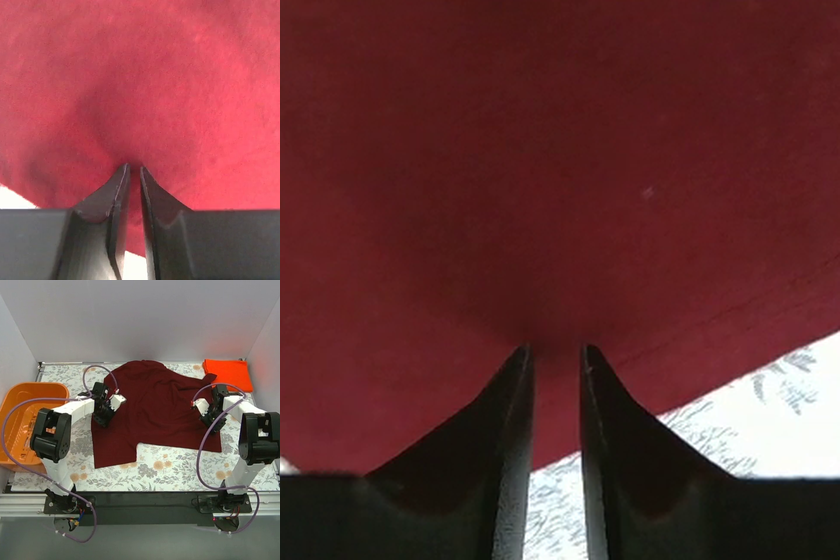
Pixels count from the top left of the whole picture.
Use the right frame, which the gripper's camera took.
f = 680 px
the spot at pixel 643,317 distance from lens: 5.9 in
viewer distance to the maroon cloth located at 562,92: 4.5 in
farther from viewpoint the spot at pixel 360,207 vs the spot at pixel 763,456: the spot at pixel 763,456
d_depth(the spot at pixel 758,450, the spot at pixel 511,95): 2.8 in
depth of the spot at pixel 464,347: 6.1 in
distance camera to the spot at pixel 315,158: 4.8 in
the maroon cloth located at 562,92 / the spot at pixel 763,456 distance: 4.8 in
